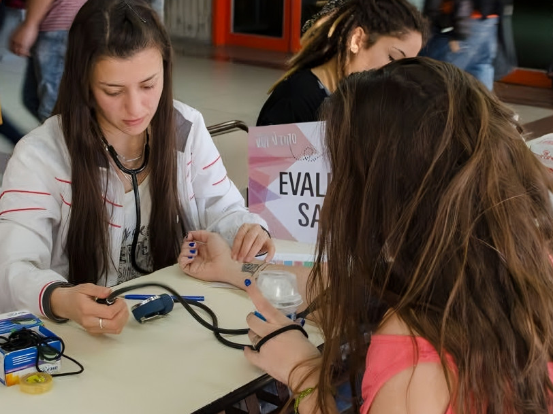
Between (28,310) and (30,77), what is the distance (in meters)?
3.05

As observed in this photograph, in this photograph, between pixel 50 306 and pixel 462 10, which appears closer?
pixel 50 306

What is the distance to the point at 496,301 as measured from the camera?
102 cm

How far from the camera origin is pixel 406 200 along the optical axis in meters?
1.04

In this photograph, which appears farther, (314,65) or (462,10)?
(462,10)

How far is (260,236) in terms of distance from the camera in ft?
6.02

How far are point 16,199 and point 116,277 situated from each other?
1.00 ft

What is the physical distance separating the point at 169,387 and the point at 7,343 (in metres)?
0.26

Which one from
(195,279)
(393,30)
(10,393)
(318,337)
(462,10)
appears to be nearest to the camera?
(10,393)

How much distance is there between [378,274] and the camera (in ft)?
3.58

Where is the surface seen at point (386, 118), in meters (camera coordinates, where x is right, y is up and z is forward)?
(0.13, 0.11, 1.04)

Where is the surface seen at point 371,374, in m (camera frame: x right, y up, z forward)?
(0.11, -0.20, 1.04)

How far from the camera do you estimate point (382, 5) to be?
99.2 inches

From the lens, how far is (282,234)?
1.95 metres

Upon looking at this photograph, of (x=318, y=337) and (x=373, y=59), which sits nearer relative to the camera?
(x=318, y=337)

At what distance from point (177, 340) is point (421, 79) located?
66 cm

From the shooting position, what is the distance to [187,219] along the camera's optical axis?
207 cm

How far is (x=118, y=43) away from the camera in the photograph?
1815mm

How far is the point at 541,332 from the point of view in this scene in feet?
3.36

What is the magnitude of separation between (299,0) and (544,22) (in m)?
2.62

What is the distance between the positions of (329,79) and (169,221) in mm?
877

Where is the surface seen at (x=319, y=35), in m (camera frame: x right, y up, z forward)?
(0.13, 0.53, 2.62)

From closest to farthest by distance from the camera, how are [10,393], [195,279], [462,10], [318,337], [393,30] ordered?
[10,393] → [318,337] → [195,279] → [393,30] → [462,10]
